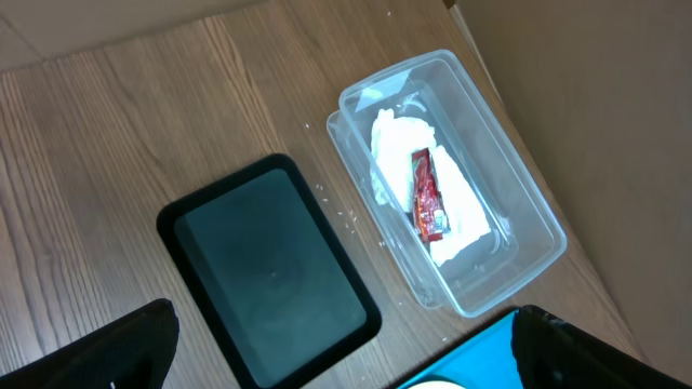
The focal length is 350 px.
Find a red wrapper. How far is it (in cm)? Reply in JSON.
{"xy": [430, 222], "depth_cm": 49.8}
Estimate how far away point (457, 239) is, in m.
0.52
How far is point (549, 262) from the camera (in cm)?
44.2
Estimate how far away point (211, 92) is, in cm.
50.1
